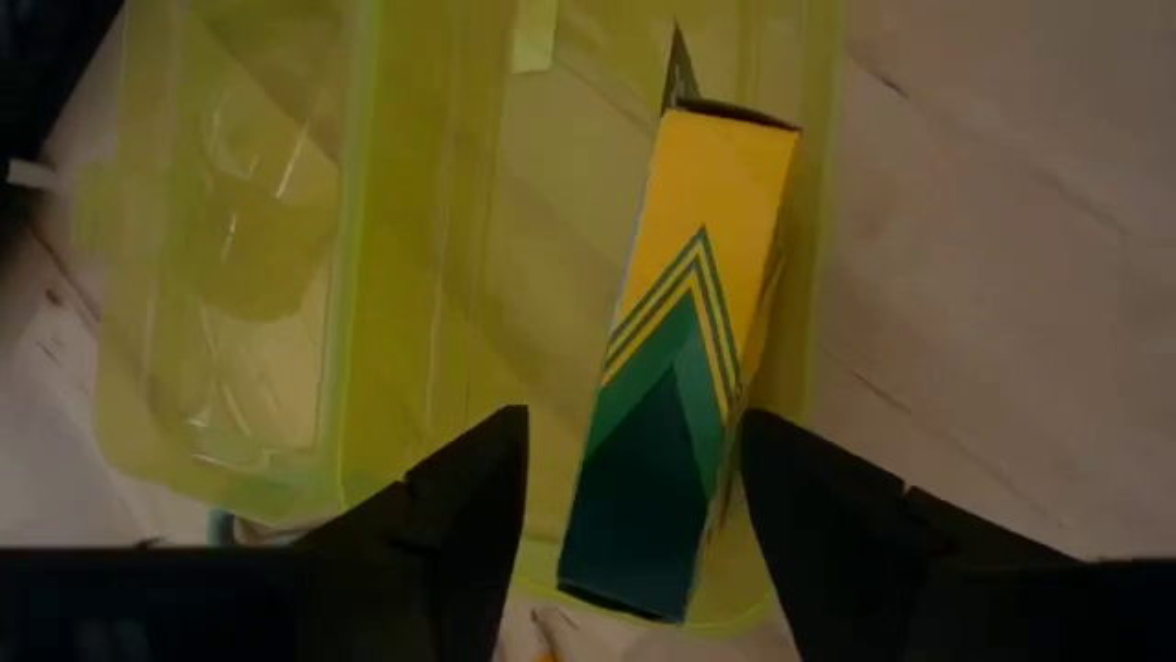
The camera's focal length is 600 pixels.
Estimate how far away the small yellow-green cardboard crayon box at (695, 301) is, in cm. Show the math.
Actual span: about 8.5 cm
Endpoints: (622, 609), (742, 110)
Span in the image = sqrt((742 - 622)^2 + (609 - 110)^2) = 513 px
Distance = focal length * actual span / span in the image = 600 * 8.5 / 513 = 9.9 cm
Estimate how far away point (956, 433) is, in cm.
16.4
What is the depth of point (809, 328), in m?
0.18
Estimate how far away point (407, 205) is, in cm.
21.9
